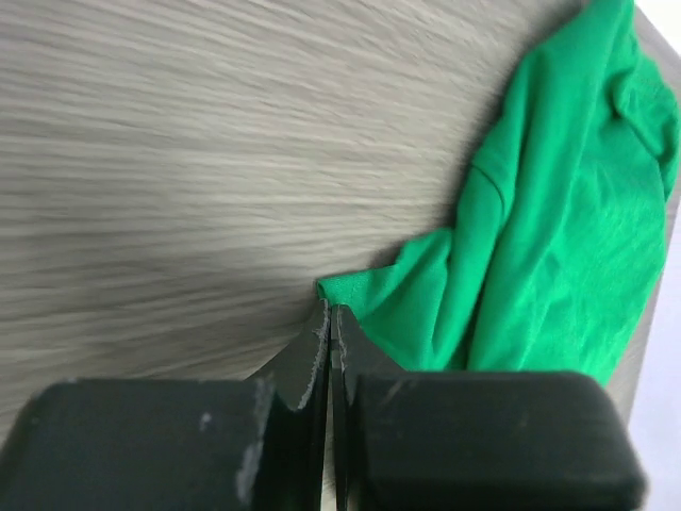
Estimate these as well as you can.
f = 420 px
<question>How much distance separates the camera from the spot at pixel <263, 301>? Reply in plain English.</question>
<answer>The spot at pixel <263, 301> sits 13.3 centimeters from the camera.</answer>
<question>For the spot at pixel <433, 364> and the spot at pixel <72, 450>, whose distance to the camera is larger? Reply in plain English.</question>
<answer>Seen from the camera, of the spot at pixel <433, 364> and the spot at pixel <72, 450> the further one is the spot at pixel <433, 364>.</answer>
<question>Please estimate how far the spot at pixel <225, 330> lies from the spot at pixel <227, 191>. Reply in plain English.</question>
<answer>The vector from the spot at pixel <225, 330> to the spot at pixel <227, 191> has a length of 4.2 centimeters.</answer>
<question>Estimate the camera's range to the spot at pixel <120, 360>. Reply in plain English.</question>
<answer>From the lens, the spot at pixel <120, 360> is about 10.8 centimeters away.</answer>
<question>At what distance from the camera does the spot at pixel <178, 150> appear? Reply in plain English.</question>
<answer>The spot at pixel <178, 150> lies at roughly 10.8 centimeters from the camera.</answer>
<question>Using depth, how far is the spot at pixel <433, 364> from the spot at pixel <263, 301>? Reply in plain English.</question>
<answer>In the real scene, the spot at pixel <433, 364> and the spot at pixel <263, 301> are separated by 8.7 centimeters, point to point.</answer>
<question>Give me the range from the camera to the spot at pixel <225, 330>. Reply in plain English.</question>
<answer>From the lens, the spot at pixel <225, 330> is about 12.6 centimeters away.</answer>
